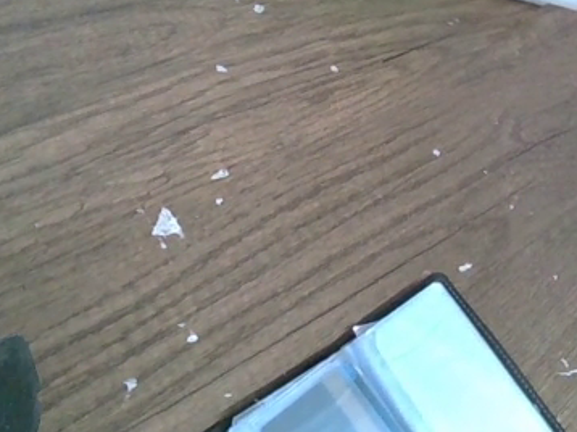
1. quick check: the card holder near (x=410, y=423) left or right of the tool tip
Right, that's it.
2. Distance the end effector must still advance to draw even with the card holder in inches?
Approximately 5.4 inches.
